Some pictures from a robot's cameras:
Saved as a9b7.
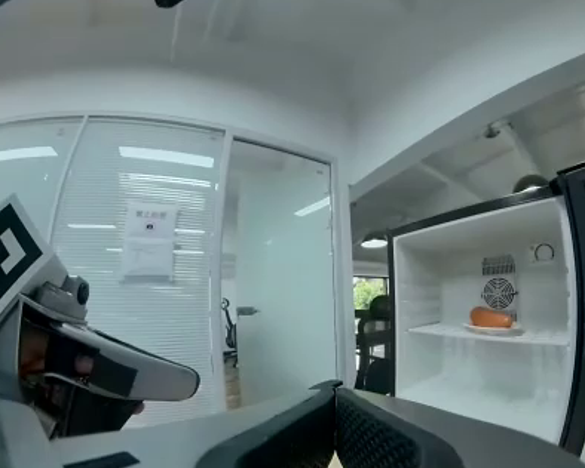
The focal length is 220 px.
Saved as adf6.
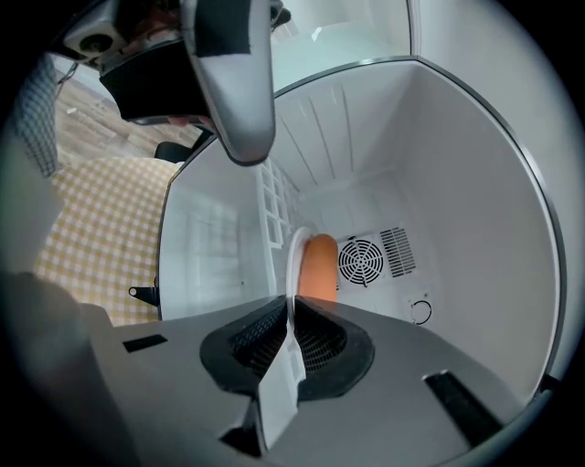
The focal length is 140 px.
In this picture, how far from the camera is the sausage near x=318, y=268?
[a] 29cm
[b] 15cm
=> b
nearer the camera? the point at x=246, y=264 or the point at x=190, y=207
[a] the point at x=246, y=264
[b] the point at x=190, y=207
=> b
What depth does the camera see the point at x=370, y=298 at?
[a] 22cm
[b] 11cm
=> a
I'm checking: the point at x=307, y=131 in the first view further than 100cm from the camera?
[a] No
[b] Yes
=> b
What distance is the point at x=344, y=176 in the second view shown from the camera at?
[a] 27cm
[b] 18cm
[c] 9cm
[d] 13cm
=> a
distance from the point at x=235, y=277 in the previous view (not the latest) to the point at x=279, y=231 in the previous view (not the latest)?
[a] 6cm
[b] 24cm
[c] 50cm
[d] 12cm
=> c
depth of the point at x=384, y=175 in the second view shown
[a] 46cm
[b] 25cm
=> b
